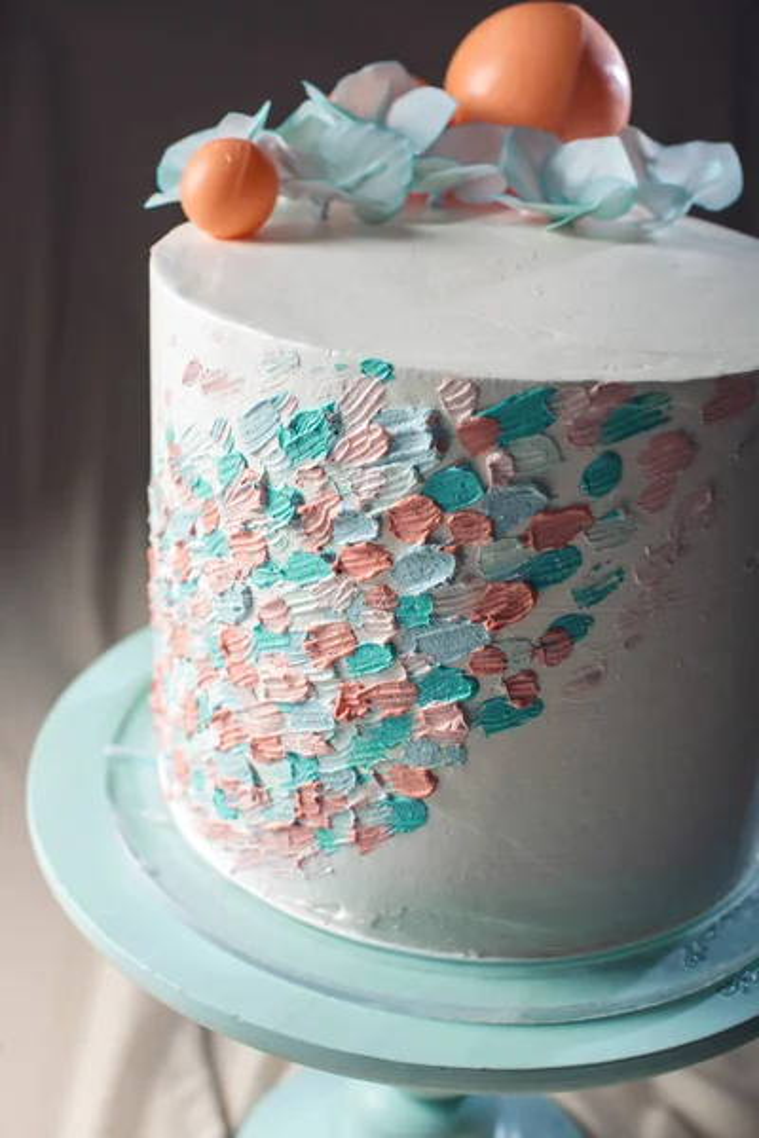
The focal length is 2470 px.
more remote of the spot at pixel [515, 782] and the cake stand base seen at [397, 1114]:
the cake stand base seen at [397, 1114]
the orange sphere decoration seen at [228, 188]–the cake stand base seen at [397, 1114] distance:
26.3cm
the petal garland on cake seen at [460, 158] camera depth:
65.1cm
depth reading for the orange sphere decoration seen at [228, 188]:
60.3cm
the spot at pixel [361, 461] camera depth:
54.6cm
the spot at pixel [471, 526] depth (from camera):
54.5cm
